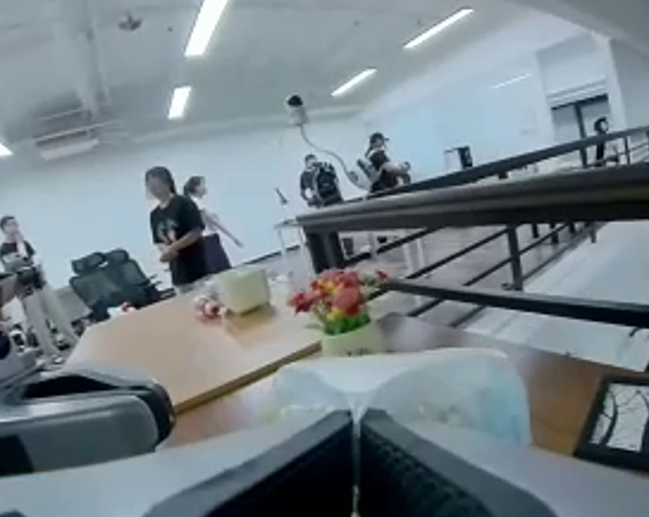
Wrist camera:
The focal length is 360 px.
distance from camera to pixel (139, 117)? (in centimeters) 491 cm
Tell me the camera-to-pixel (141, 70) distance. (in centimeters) 411 cm
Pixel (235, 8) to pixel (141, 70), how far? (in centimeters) 161 cm
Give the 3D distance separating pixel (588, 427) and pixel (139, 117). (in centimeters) 597 cm
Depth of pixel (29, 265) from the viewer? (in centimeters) 338 cm
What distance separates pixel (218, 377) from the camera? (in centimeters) 75 cm
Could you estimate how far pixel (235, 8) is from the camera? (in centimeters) 336 cm
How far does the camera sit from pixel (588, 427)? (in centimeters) 33 cm
